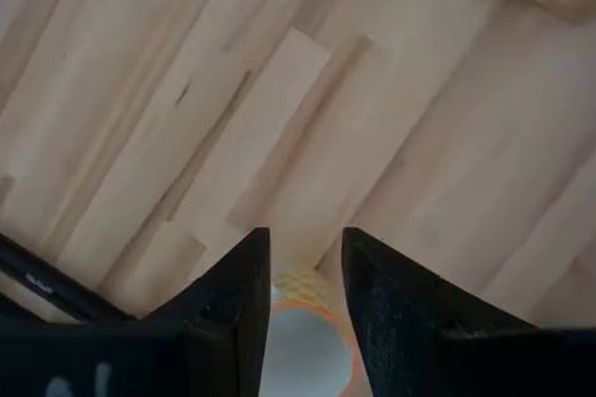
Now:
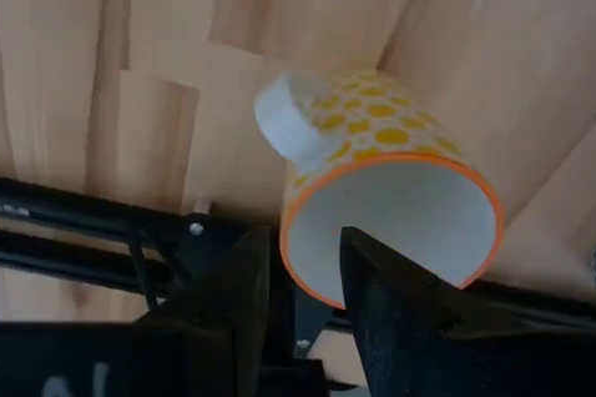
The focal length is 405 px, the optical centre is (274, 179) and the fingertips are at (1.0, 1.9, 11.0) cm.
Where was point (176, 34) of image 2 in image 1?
[208, 211]
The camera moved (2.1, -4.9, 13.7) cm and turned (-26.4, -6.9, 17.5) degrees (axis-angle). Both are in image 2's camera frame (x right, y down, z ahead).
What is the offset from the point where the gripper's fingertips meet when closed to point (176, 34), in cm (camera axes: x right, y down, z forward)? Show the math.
Same point in image 1: (208, 211)
Lens distortion: small
With the camera's turn undone = (208, 211) rotated by (26.4, 6.9, -17.5) degrees = (238, 33)
Shift in x = 238 - 176 = 62 px
Pixels from centre = 238 - 274 = -36 px
Depth = (focal length * move right - pixels from centre * move ahead) / shift = (405 * 2.1 - (-36) * 13.7) / 62 = (850.5 - (-493.2)) / 62 = 1343.7 / 62 = 21.7 cm
Right of the camera = (x - centre x) * depth / focal length = (176 - 274) * 21.7 / 405 = -5.3 cm
Down from the camera = (y - centre y) * depth / focal length = (34 - 179) * 21.7 / 405 = -7.8 cm
Offset = (right, down, depth) - fingertips = (-5.3, -7.8, 21.7) - (1.0, 1.9, 11.0) = (-6.3, -9.7, 10.7) cm
Between the fingers? no
